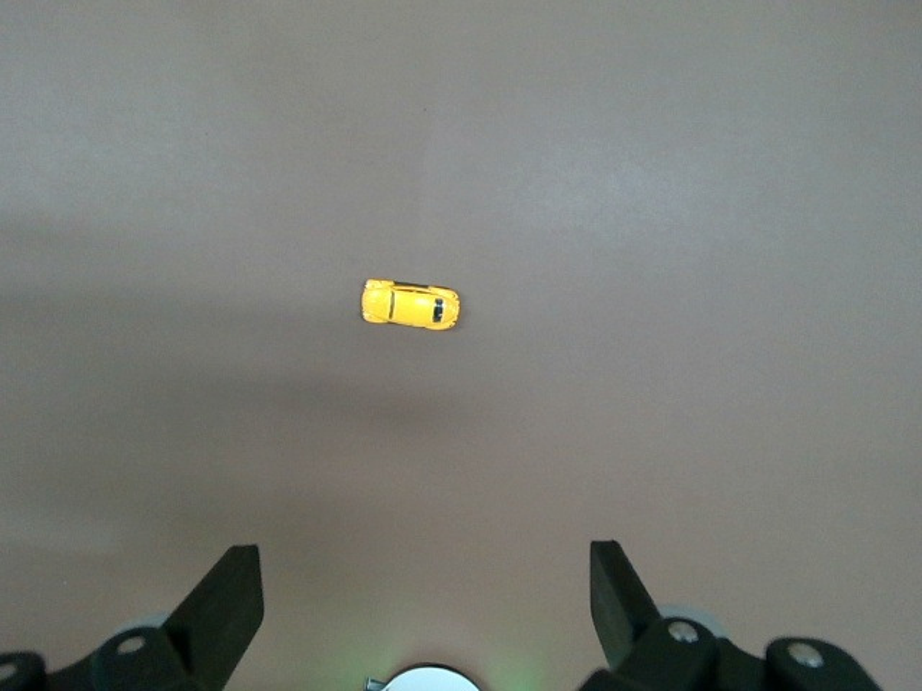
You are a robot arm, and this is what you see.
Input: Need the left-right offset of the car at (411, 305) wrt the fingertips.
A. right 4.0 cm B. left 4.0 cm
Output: B
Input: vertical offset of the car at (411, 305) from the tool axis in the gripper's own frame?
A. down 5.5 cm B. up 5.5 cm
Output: B
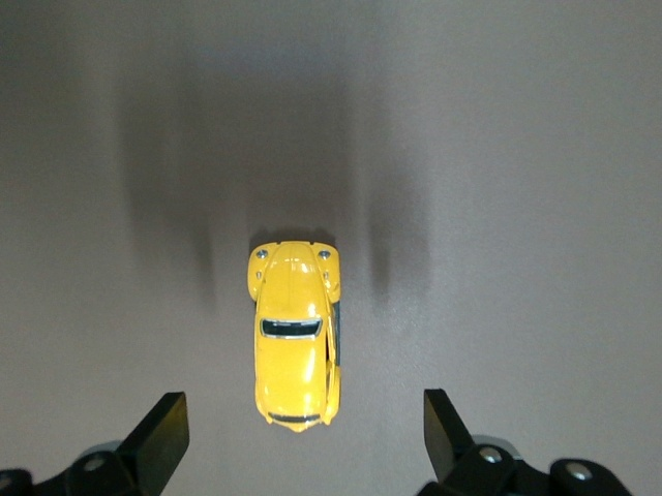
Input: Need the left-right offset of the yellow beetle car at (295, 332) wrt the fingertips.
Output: Left 0.6 cm.
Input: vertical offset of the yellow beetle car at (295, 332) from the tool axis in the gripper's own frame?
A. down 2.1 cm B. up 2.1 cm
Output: B
